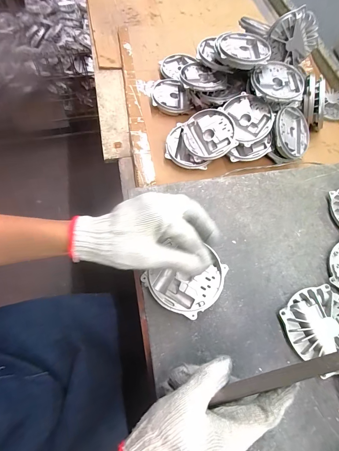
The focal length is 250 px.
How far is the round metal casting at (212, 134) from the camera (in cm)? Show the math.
Edges: (182, 134), (234, 134)
Actual size ~ 11.0 cm
Apparent size = 234 - 182 = 52 px
Depth = focal length * actual size / apparent size = 250 * 11.0 / 52 = 52.9 cm
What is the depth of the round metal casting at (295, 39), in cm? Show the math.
Edges: (296, 8), (296, 66)
Actual size ~ 12.8 cm
Apparent size = 66 - 8 = 58 px
Depth = focal length * actual size / apparent size = 250 * 12.8 / 58 = 55.2 cm
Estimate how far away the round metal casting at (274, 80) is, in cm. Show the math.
Edges: (250, 82), (304, 82)
Actual size ~ 11.4 cm
Apparent size = 304 - 250 = 54 px
Depth = focal length * actual size / apparent size = 250 * 11.4 / 54 = 52.8 cm
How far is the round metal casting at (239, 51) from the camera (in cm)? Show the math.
Edges: (215, 49), (271, 54)
Actual size ~ 11.9 cm
Apparent size = sqrt((271 - 215)**2 + (54 - 49)**2) = 56 px
Depth = focal length * actual size / apparent size = 250 * 11.9 / 56 = 53.1 cm
